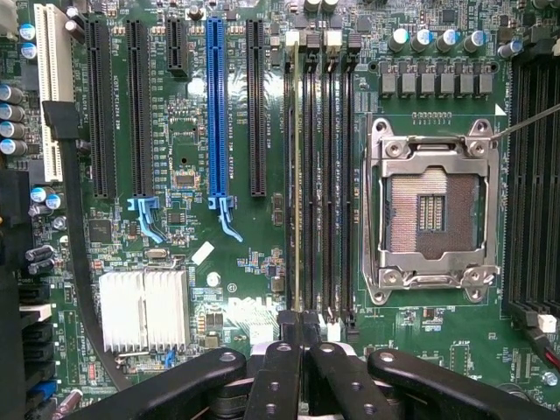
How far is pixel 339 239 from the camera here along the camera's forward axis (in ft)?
0.627

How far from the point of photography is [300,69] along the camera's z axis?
0.182 m

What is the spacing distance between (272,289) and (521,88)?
0.175 metres

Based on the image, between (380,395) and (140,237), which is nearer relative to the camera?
(380,395)

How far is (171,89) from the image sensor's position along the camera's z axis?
0.185m

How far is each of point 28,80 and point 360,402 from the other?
8.34 inches

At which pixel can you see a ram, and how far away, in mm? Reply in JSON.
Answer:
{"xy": [297, 175], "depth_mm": 186}

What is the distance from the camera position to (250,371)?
99 mm

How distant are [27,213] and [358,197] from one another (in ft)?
0.583

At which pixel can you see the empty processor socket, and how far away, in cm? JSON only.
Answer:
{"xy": [430, 210], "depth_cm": 19.0}

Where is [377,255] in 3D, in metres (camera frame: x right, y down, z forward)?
(0.055, 0.023, 0.191)

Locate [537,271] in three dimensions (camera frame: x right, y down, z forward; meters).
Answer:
(0.149, 0.033, 0.196)

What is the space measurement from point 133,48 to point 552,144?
230 millimetres

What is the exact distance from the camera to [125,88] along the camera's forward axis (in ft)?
0.605

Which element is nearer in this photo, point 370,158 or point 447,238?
point 370,158

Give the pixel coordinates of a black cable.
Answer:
(73, 237)

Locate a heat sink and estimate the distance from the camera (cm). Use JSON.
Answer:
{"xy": [142, 309], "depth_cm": 18.3}

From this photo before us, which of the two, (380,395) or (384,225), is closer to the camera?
(380,395)

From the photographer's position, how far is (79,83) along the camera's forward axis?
0.601 feet

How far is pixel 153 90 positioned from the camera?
0.184 meters

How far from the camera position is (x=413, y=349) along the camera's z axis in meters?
0.199
